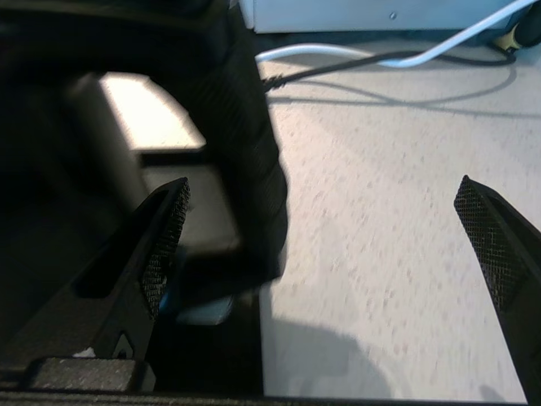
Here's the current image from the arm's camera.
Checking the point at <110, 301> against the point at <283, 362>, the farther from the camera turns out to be the point at <283, 362>.
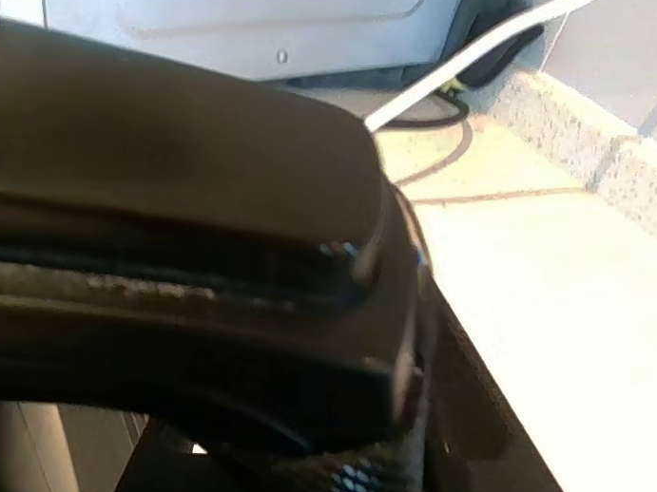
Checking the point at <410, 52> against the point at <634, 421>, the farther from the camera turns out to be the point at <410, 52>.
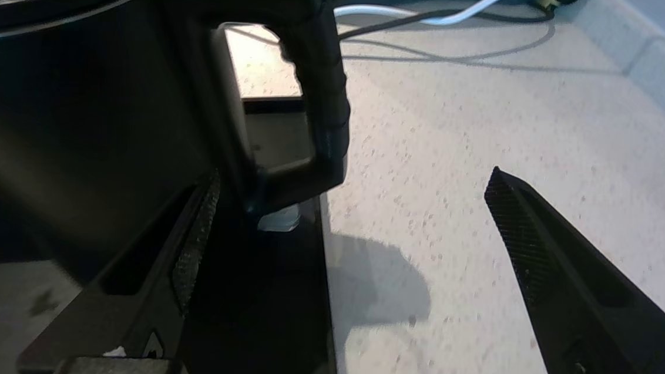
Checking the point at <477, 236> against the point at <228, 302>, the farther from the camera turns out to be the point at <477, 236>.
